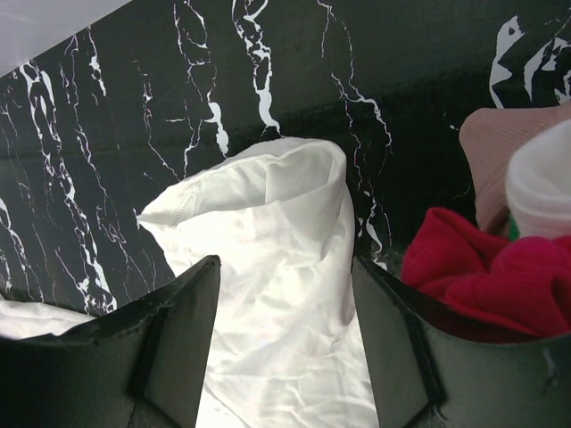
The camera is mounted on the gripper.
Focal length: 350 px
greater camera distance (the point at (76, 120), the point at (443, 52)): The point at (76, 120)
the point at (151, 87) depth value: 0.214 m
true distance the point at (59, 277) to the point at (76, 120): 0.163 m
the point at (65, 244) range from camera: 0.313 m
nearest pick (the point at (190, 352), the point at (59, 277)): The point at (190, 352)
the point at (281, 280) range from camera: 0.187 m
